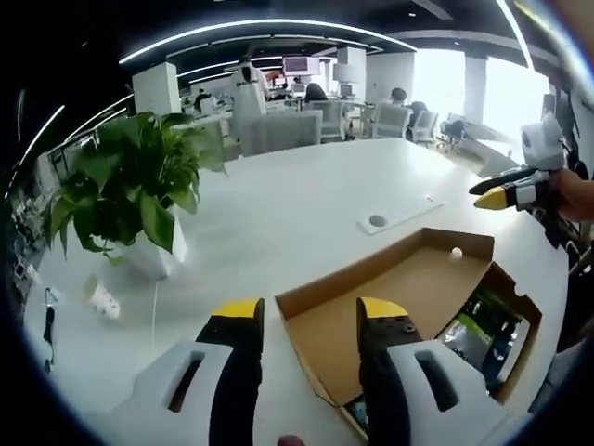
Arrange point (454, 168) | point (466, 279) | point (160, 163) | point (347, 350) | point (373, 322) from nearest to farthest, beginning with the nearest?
point (373, 322) < point (347, 350) < point (466, 279) < point (160, 163) < point (454, 168)

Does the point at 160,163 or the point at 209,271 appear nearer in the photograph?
the point at 160,163

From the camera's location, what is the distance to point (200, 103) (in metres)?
3.853

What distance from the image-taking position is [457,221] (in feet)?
1.330

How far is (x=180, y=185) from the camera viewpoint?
0.849 feet

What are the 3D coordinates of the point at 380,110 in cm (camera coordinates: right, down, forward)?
(102.5, -142.4, 224.0)

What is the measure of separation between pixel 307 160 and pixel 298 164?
5.2cm

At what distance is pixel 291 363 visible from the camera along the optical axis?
0.202 meters

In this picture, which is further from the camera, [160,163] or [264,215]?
[264,215]

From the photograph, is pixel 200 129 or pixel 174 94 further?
pixel 174 94

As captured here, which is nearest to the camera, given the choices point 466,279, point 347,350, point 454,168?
point 347,350

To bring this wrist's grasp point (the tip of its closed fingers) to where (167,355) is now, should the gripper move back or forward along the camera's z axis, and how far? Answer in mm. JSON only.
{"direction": "back", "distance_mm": 80}

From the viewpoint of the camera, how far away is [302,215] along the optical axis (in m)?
0.458

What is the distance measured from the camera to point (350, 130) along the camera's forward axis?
3679 mm

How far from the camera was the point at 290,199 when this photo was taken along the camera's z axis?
51.6 centimetres

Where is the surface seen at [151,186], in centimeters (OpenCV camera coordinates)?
(-22.5, -4.3, 22.3)

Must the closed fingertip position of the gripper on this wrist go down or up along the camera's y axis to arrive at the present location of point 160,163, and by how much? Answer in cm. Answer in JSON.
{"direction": "up", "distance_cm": 13.0}

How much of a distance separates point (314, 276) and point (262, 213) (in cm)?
22.3

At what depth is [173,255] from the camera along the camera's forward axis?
0.312m

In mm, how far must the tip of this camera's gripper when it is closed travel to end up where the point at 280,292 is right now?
190

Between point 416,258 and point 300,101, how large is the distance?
129.68 inches

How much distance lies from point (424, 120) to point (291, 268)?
119.08 inches

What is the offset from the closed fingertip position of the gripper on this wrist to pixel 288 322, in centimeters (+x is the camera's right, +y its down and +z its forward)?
(-2.0, 9.1, 10.9)

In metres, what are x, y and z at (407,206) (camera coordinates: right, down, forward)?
(0.271, -0.024, 0.468)

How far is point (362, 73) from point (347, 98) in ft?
9.407

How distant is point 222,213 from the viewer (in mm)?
482

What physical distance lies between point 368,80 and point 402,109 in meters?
4.241
